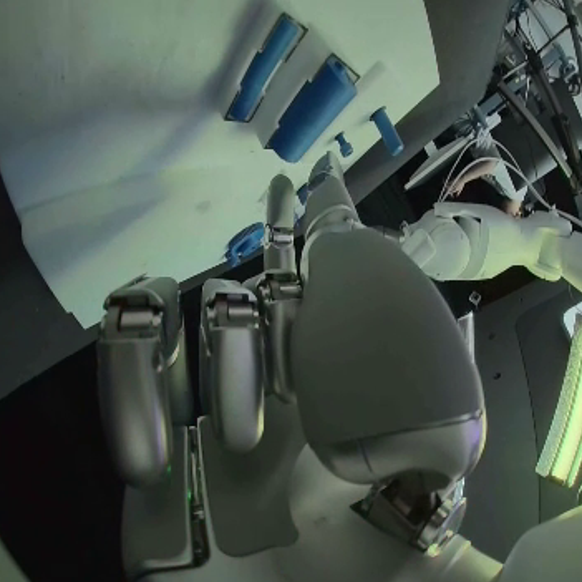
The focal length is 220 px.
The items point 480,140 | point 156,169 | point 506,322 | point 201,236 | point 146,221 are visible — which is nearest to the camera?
point 156,169

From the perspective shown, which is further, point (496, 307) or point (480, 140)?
point (496, 307)

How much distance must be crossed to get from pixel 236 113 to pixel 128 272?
0.190m

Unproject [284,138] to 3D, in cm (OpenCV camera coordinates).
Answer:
(-0.5, -7.6, 12.5)

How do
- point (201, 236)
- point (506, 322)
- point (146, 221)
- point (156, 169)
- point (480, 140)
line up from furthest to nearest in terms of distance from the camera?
1. point (506, 322)
2. point (480, 140)
3. point (201, 236)
4. point (146, 221)
5. point (156, 169)

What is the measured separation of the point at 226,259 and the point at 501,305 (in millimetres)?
3181

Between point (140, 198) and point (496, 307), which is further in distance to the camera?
point (496, 307)

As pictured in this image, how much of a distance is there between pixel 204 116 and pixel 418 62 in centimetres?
20.8

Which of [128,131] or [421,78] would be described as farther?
[421,78]

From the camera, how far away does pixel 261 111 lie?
115mm

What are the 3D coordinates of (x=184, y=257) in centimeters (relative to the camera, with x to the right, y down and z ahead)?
(-13.8, -3.2, 27.0)

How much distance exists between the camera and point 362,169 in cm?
39.9

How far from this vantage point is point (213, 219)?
231 millimetres

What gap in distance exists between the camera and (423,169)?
1.307 metres

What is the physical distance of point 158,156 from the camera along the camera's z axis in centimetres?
11.2

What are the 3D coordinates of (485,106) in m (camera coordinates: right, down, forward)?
(1.044, -0.773, 0.732)

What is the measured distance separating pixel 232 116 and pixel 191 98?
0.97 inches

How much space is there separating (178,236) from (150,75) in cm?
15.6

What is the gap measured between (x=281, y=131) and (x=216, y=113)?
0.134ft

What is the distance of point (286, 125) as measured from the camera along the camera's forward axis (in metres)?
0.120

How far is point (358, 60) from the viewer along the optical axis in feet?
0.399

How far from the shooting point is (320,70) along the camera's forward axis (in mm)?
95

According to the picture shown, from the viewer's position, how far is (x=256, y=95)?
9.9 centimetres
